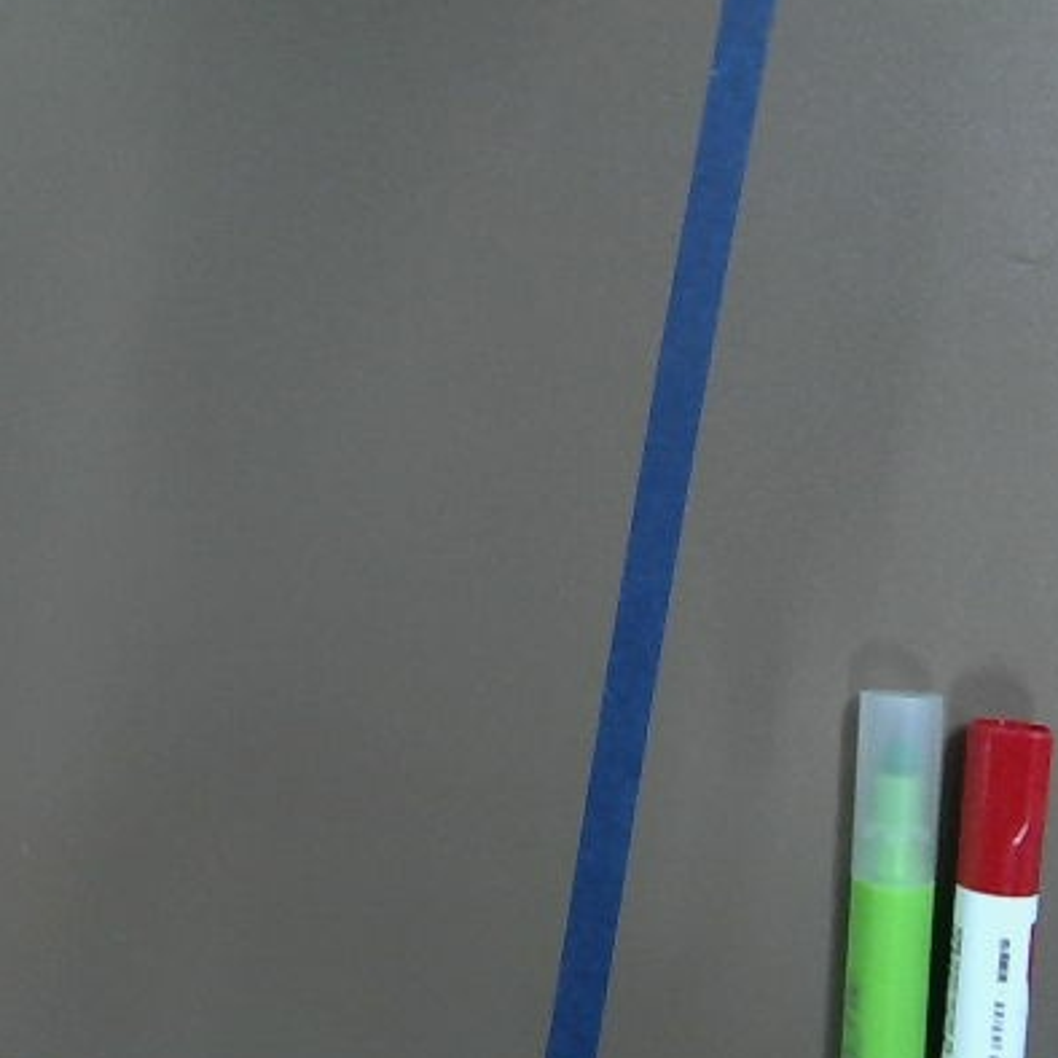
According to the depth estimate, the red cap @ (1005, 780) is 9 inches from the camera.
